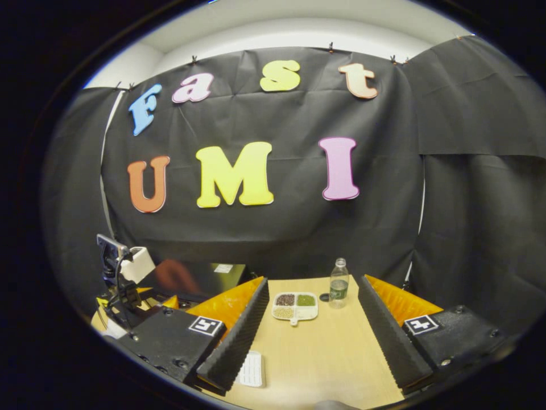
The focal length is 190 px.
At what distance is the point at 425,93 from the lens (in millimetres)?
482

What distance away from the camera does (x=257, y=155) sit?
737 mm

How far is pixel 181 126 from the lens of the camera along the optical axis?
740 mm

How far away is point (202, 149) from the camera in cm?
74.4

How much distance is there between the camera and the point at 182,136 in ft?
2.442

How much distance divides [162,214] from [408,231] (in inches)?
46.77

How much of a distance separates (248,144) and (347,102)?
0.511 meters

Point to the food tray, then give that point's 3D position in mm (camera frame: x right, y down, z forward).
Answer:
[294, 306], at (57, 389, 529)

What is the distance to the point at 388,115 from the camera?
2.096 feet

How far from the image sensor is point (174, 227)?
763 millimetres

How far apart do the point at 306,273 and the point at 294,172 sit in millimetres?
516

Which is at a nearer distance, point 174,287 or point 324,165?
point 174,287

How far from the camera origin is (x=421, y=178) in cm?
62.8

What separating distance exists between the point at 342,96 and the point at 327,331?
3.484 ft

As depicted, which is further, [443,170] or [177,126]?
[177,126]

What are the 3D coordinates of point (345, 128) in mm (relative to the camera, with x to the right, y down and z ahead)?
(299, -382, 684)

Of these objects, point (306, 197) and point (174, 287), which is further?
point (306, 197)

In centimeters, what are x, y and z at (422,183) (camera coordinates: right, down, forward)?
(68.8, -12.5, 63.1)
